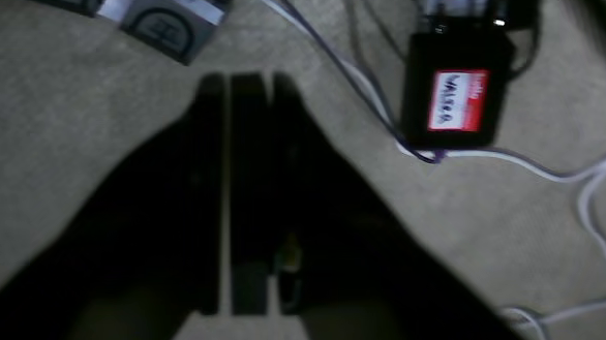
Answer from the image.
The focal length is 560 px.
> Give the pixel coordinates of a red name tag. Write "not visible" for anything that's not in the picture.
(459,92)
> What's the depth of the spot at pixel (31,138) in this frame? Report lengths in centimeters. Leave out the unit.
69.8
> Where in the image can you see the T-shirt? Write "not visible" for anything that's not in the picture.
not visible
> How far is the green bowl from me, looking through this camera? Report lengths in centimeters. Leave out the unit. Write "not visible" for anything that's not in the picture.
not visible
